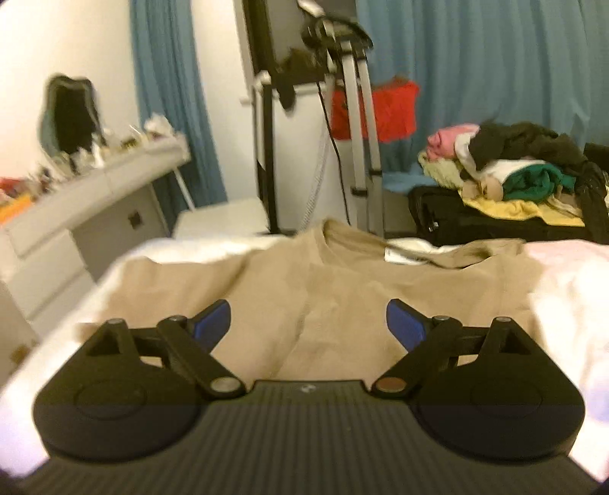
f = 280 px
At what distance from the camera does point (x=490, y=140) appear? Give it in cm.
72.9

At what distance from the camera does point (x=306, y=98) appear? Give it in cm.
131.0

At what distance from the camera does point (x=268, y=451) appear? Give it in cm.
3.9

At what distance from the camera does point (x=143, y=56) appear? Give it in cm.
128.5

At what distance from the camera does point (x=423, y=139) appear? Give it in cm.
113.7

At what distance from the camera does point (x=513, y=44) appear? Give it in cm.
76.0

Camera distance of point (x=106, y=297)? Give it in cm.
33.9

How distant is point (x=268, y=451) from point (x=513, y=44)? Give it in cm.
145.1

